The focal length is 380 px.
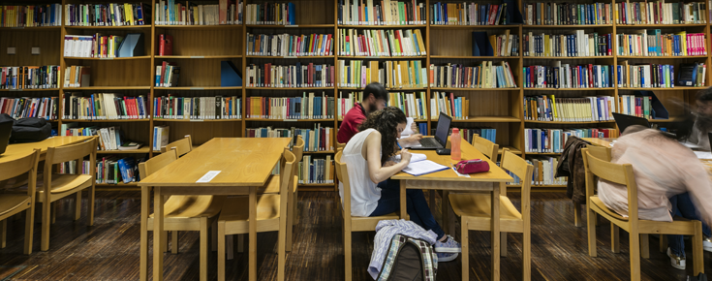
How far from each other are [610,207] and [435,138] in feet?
4.73

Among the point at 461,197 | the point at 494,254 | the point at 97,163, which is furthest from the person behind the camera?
the point at 97,163

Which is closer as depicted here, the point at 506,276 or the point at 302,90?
the point at 506,276

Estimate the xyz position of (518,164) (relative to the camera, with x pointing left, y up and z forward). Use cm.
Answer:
(-91, -13, 213)

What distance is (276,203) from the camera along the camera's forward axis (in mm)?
2381

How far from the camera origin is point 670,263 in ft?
8.20

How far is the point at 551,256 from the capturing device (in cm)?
265

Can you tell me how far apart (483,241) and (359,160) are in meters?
1.38

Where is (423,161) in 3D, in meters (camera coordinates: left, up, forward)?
(-0.42, -0.13, 2.38)

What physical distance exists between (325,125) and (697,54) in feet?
14.1

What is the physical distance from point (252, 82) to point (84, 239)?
7.25 ft

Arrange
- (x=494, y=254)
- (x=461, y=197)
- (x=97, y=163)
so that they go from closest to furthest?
1. (x=494, y=254)
2. (x=461, y=197)
3. (x=97, y=163)

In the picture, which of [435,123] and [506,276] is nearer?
[506,276]

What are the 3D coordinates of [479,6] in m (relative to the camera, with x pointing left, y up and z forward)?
(-1.42, 1.53, 4.36)

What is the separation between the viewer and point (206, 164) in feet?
7.61

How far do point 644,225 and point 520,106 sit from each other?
2456mm

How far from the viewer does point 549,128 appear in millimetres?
4617

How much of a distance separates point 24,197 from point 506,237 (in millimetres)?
3275

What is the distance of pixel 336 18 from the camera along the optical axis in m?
4.26

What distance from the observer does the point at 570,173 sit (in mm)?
3264

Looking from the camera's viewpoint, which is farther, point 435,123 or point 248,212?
point 435,123

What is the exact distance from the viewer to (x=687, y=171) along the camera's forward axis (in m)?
1.75

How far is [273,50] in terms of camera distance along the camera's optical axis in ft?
14.2
